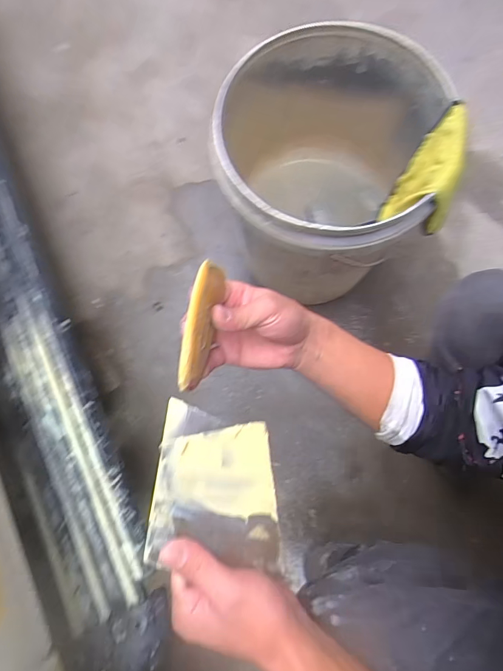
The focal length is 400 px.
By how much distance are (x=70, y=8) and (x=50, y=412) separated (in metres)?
1.05

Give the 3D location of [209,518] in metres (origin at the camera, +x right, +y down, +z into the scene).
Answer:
(-0.029, 0.127, 0.281)

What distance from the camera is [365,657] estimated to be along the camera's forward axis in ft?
1.19

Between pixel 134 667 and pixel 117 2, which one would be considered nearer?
pixel 134 667

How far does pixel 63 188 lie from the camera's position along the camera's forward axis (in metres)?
0.86

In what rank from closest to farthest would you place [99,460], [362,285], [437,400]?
[437,400]
[99,460]
[362,285]

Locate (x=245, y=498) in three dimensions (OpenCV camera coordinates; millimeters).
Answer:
(-4, 114, 283)

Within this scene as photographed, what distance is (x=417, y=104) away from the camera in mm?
571

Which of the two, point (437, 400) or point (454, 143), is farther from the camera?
point (454, 143)

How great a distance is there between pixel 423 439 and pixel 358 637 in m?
0.19

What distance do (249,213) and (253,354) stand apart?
22.0 cm

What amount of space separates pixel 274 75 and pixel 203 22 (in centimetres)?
56.6

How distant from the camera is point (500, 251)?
0.84m

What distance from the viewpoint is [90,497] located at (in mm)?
465

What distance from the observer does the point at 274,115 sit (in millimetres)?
651

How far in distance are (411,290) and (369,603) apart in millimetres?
600

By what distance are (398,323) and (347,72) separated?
45.6 centimetres

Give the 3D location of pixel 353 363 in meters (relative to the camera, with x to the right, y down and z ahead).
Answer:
(0.101, 0.027, 0.400)

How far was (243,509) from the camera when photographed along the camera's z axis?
0.28 m

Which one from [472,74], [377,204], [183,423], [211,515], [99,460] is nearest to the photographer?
[211,515]

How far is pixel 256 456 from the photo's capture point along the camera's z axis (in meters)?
0.28

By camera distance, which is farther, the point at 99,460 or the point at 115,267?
the point at 115,267

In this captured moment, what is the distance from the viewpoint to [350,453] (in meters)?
0.78
